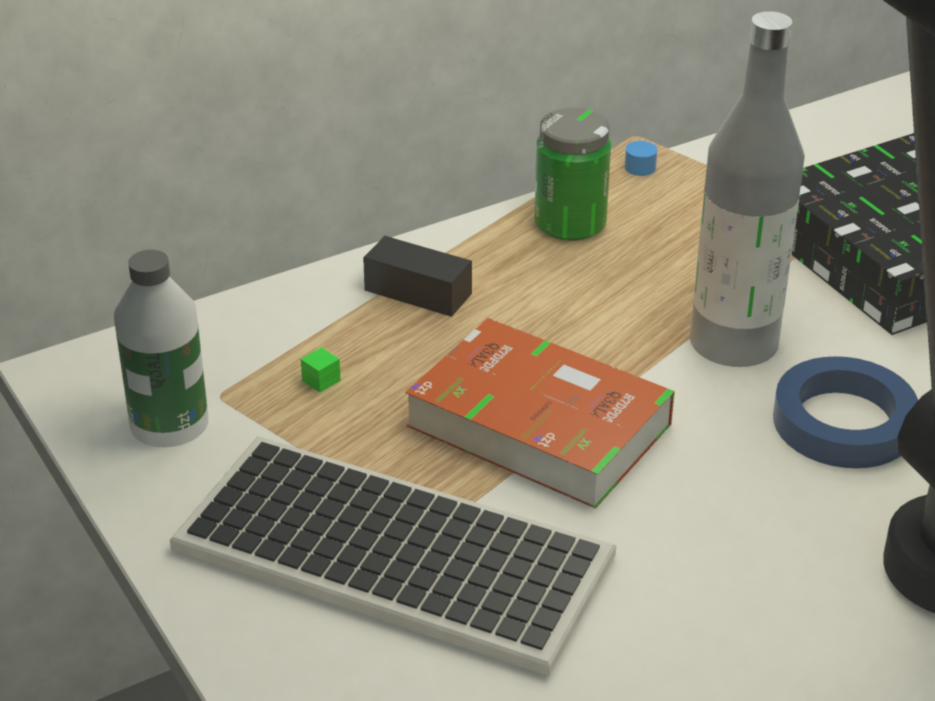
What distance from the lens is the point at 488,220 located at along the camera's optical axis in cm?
165.3

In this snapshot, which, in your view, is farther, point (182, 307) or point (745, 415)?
point (745, 415)

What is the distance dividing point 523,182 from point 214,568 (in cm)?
94.9

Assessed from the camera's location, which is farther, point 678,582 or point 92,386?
point 92,386

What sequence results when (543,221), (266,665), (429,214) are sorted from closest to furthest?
(266,665) → (543,221) → (429,214)

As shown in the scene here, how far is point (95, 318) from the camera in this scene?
1.899 m

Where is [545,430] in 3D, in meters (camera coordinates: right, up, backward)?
(0.060, -0.062, -1.352)

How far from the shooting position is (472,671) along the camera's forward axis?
3.945ft

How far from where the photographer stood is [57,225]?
1811 millimetres

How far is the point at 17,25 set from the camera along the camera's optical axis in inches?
65.73

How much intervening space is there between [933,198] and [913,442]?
24.0cm

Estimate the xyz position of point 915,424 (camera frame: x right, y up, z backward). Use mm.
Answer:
(310, -52, -1215)

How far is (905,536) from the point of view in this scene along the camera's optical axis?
4.134 ft

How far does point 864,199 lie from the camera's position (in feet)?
5.169

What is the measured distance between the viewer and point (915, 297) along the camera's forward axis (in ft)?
4.910

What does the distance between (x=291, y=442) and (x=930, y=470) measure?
1.627 ft

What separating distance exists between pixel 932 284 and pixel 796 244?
50.7 centimetres
